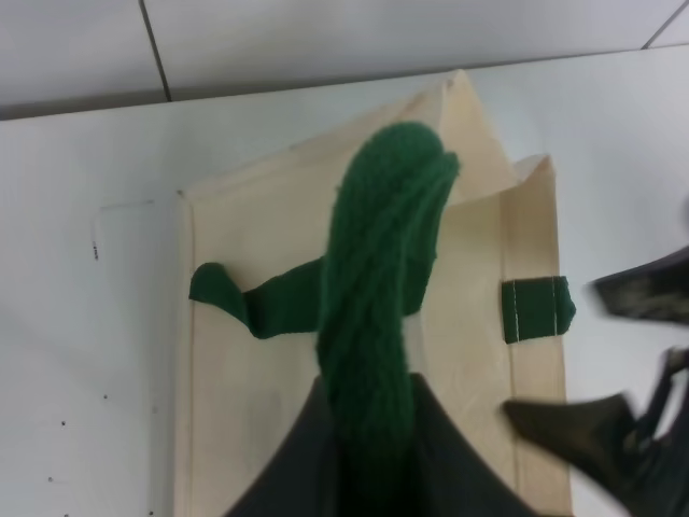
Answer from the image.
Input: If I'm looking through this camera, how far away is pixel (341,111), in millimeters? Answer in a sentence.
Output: I'd say 517 mm.
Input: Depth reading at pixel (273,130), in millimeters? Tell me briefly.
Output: Estimated at 507 mm.
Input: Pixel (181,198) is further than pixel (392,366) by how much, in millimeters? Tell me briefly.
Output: Around 381 mm deeper.
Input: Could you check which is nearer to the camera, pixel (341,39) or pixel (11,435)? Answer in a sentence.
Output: Pretty sure it's pixel (11,435).
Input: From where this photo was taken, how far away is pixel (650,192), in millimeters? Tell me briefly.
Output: Estimated at 527 mm.
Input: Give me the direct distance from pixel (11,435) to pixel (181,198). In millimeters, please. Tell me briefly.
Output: Just about 195 mm.
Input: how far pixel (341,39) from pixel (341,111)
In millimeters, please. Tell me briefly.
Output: 57 mm
